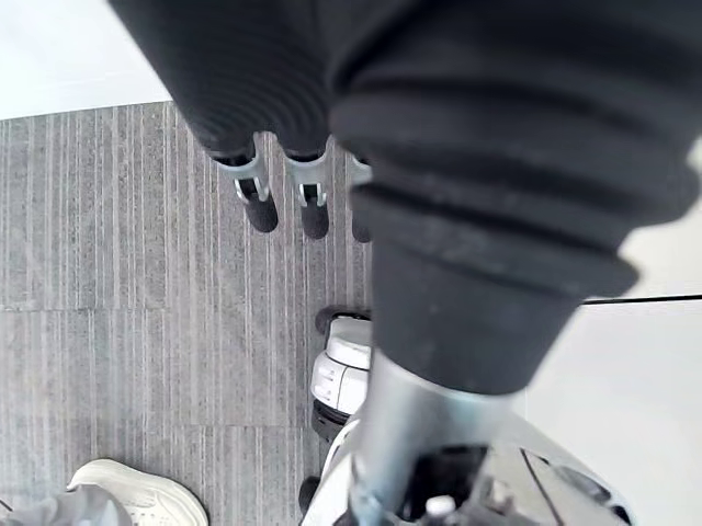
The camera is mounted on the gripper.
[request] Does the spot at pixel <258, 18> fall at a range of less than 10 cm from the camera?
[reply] yes
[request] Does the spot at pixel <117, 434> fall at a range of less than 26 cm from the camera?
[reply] no
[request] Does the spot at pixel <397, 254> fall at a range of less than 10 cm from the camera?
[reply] yes
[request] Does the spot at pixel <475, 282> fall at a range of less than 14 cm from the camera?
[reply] yes
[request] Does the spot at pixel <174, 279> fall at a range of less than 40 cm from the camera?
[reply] no
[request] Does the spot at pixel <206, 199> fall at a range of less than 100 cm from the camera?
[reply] yes
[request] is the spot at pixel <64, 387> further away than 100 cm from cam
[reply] no
